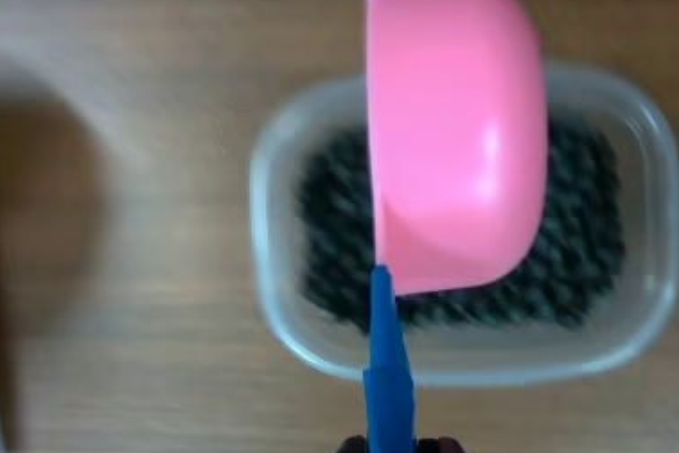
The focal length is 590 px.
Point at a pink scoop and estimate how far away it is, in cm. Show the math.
Pixel: (455, 83)
Edge pixels: (368, 133), (544, 126)
Size in the image = √((544 − 368)² + (133 − 126)²) = 176 px
True size ≈ 4.0 cm
Distance = focal length × true size ÷ size in the image = 590 × 4.0 ÷ 176 = 13.4 cm
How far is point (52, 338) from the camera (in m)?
0.31
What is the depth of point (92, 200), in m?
0.30
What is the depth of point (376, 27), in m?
0.13
